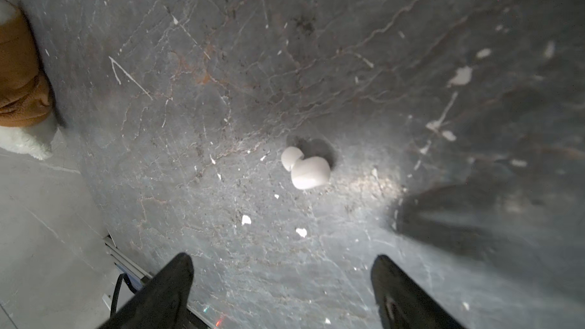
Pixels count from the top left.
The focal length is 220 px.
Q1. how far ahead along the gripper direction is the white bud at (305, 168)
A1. 2.9 centimeters.

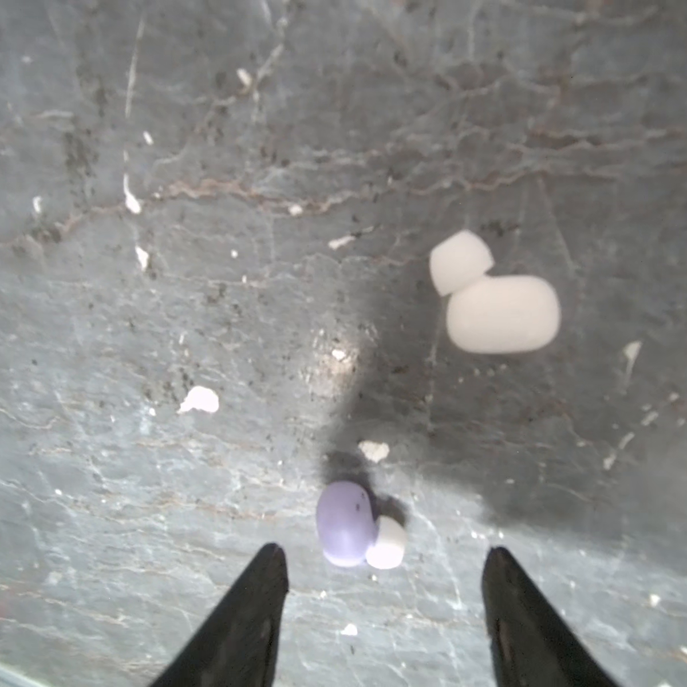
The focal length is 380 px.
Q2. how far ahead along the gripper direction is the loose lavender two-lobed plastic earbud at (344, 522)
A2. 0.7 centimeters.

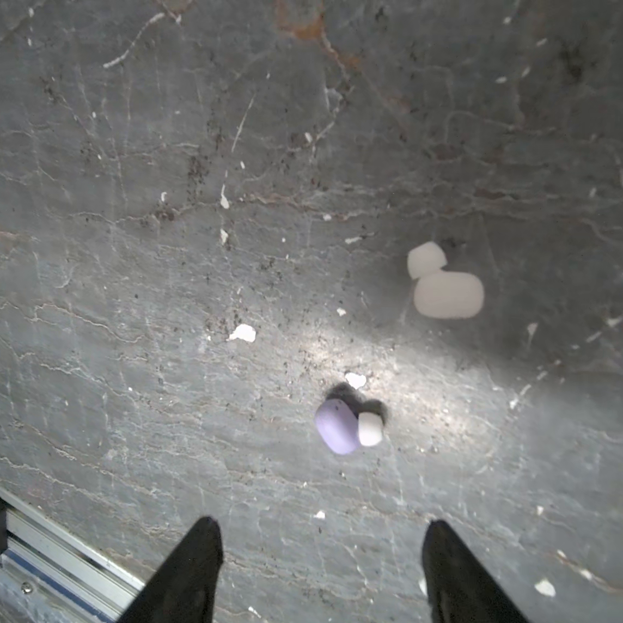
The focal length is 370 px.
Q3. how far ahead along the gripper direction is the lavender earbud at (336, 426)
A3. 4.9 centimeters.

